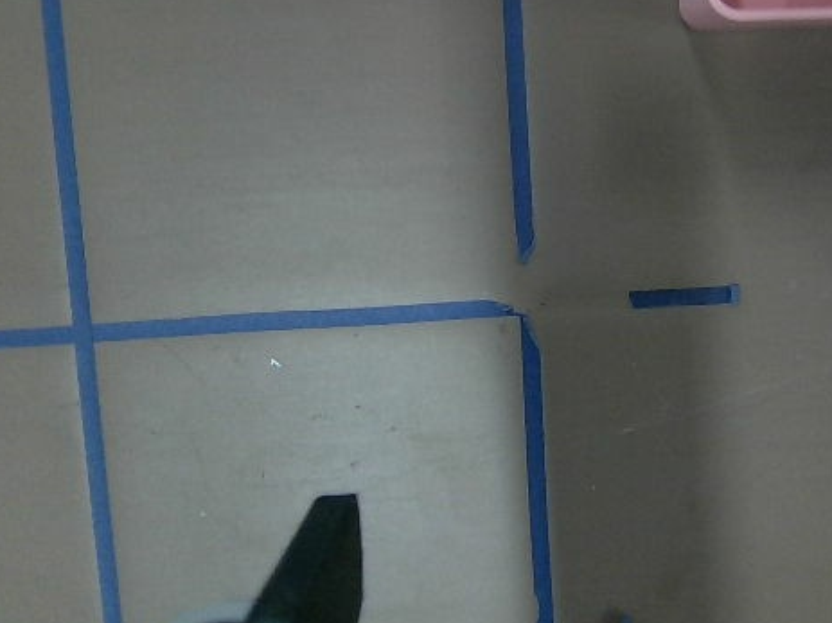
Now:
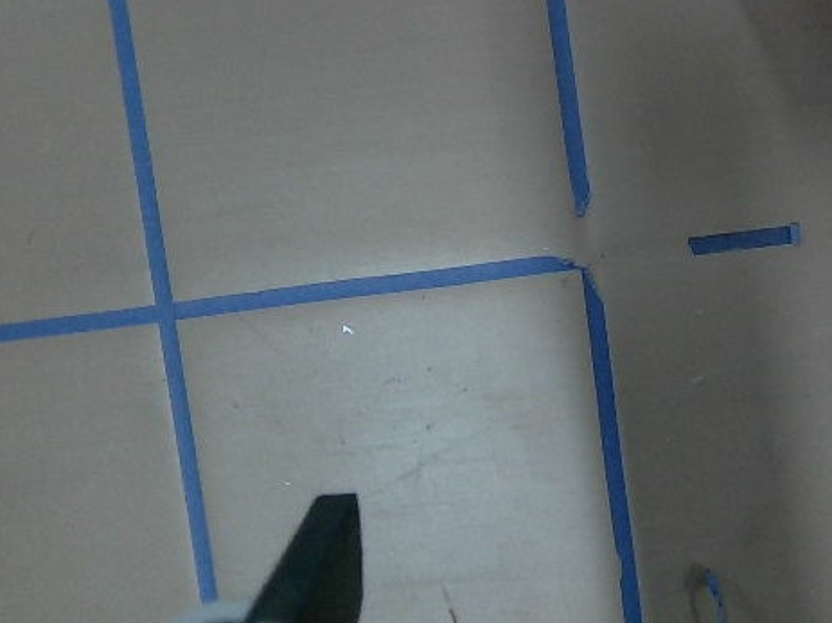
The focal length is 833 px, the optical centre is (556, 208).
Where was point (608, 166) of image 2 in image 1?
[555, 214]
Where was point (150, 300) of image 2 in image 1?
[66, 320]
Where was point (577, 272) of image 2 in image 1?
[516, 318]
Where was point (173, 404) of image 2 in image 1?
[87, 429]
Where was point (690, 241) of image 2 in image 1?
[632, 295]
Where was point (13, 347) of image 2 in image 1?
out of view
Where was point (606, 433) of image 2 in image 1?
[533, 480]
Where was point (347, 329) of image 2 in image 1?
[275, 362]
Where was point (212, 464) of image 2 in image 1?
[126, 491]
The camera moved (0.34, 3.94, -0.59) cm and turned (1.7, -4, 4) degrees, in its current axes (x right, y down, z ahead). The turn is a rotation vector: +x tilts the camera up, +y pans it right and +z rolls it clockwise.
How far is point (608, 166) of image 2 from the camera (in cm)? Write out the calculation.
Match in image 1: (555, 214)
Lens distortion: small
Corrected for the turn = (555, 214) rotated by (-1.7, 4, -4) degrees = (615, 237)
Disparity in y = 237 - 166 = 71 px
Pixels from centre = 237 - 208 = 29 px
Depth = (focal length × move down - pixels from centre × move ahead) / disparity = (833 × 3.94 - 29 × (-0.59)) / 71 = (3282.02 - (-17.11)) / 71 = 3299.13 / 71 = 46.5 cm
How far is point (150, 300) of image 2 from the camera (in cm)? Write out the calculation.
Match in image 1: (66, 320)
Lens distortion: small
Corrected for the turn = (66, 320) rotated by (-1.7, 4, -4) degrees = (149, 372)
Disparity in y = 372 - 300 = 72 px
Pixels from centre = 372 - 208 = 164 px
Depth = (focal length × move down - pixels from centre × move ahead) / disparity = (833 × 3.94 - 164 × (-0.59)) / 72 = (3282.02 - (-96.76)) / 72 = 3378.78 / 72 = 46.9 cm
